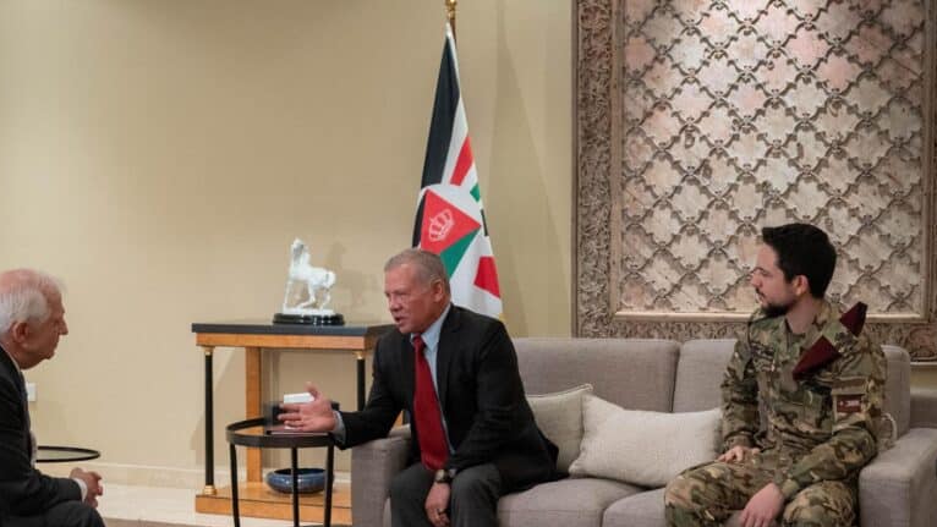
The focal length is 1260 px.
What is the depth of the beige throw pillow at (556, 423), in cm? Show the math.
Edge pixels: (565, 389), (565, 473)
Real span ≈ 25.6 cm
Span in pixels = 473 - 389 = 84 px
Depth = focal length × real span / span in pixels = 1260 × 25.6 / 84 = 384.0 cm
